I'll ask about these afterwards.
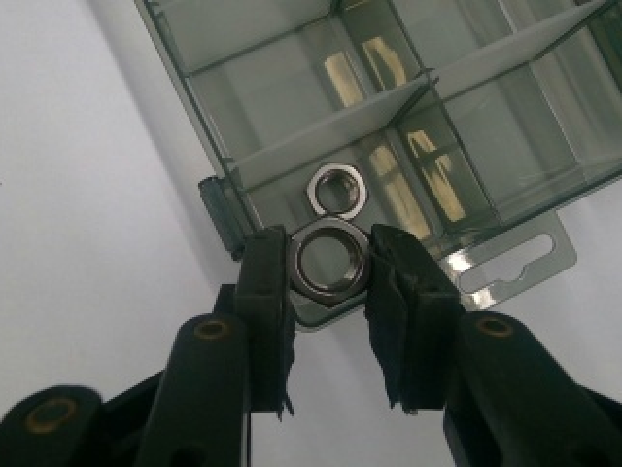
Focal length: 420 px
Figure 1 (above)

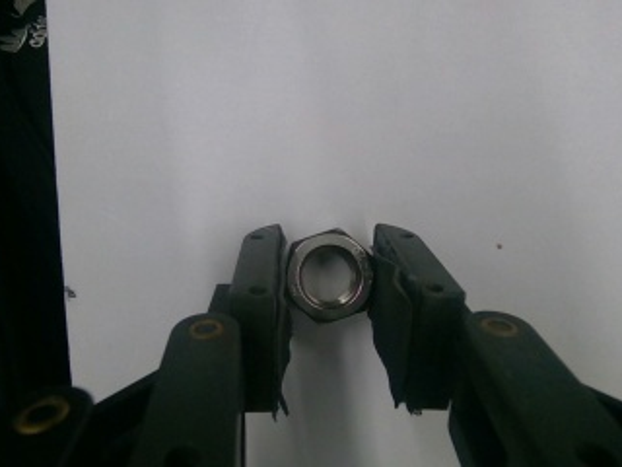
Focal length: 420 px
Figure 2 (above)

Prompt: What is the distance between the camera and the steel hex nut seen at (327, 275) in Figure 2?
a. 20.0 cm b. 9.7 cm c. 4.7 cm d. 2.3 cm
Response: b

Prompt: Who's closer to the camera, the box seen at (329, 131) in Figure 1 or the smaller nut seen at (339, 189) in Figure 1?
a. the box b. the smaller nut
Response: a

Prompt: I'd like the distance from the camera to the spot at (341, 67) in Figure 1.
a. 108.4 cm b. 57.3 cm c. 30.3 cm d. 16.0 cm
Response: d

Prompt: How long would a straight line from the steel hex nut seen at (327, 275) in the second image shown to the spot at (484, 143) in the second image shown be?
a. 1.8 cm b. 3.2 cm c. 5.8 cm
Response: c

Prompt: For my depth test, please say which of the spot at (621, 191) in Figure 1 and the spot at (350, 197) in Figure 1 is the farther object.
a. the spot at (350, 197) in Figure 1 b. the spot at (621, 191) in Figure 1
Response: b

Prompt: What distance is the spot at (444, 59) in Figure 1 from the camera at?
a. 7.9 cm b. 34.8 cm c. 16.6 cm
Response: c

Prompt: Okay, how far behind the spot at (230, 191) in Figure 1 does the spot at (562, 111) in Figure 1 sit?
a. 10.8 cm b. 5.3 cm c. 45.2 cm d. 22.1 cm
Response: b

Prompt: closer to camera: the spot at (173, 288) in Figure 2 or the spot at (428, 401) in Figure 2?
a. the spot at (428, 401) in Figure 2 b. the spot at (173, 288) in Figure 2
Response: a

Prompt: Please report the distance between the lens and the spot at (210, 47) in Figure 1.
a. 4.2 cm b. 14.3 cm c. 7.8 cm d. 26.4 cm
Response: b

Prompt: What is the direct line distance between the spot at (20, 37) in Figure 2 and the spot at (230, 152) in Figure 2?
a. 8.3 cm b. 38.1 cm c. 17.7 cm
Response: c

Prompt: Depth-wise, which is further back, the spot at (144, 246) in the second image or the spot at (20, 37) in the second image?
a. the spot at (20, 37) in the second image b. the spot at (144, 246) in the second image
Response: a

